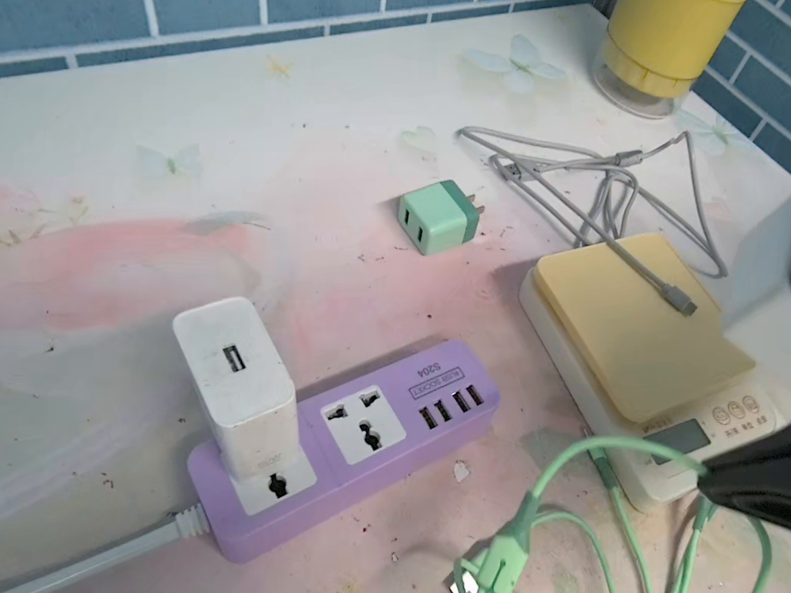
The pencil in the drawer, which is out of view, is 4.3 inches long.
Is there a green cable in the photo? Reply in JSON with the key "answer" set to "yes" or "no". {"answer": "yes"}
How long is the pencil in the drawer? The pencil in the drawer is 4.3 inches long.
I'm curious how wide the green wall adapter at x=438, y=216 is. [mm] Just about 53 mm.
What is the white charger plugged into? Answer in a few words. The purple power strip.
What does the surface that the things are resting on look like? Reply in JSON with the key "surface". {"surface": "a pale white surface with pink patches and butterfly designs"}
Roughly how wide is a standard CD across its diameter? A standard CD is about 12 centimeters across.
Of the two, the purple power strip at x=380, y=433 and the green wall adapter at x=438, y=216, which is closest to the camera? The purple power strip is closest.
